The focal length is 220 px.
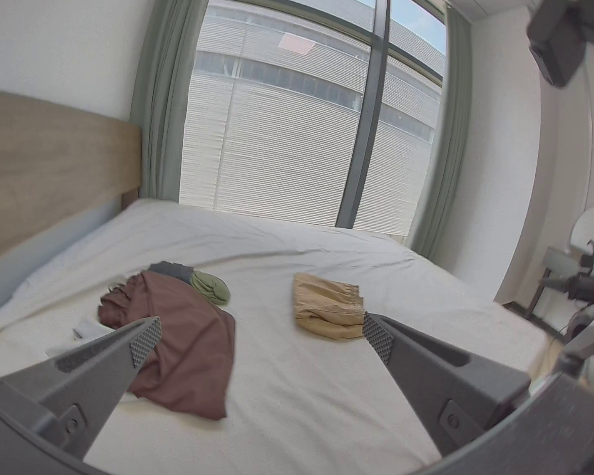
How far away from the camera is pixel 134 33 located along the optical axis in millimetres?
641

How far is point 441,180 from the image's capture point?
1829 millimetres

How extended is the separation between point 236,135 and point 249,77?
0.446m

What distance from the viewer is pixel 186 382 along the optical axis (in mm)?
307

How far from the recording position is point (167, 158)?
1.139 meters

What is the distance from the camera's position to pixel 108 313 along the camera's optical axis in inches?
13.58

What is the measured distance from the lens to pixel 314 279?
2.497 ft

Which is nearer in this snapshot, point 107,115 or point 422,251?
point 107,115

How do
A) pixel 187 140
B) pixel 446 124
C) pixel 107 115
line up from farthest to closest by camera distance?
1. pixel 446 124
2. pixel 187 140
3. pixel 107 115

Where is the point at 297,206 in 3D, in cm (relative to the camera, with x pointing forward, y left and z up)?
(170.5, -1.0, 24.2)

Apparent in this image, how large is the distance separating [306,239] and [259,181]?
0.591 meters

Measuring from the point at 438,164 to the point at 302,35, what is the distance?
1.611 metres

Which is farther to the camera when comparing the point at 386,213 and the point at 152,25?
the point at 386,213

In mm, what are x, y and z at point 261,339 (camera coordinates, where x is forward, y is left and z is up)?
(498, 80, -248)

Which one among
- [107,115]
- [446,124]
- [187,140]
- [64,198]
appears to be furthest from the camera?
[446,124]

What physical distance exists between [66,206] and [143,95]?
91.3cm

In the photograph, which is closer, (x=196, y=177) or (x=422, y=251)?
(x=196, y=177)

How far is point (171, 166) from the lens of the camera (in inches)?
46.51

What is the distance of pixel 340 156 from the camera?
1.692m

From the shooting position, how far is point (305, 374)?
0.434m

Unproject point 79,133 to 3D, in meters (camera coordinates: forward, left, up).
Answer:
(0.468, 0.768, 0.359)

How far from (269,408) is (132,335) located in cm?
38.8

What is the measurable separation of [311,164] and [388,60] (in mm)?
1252
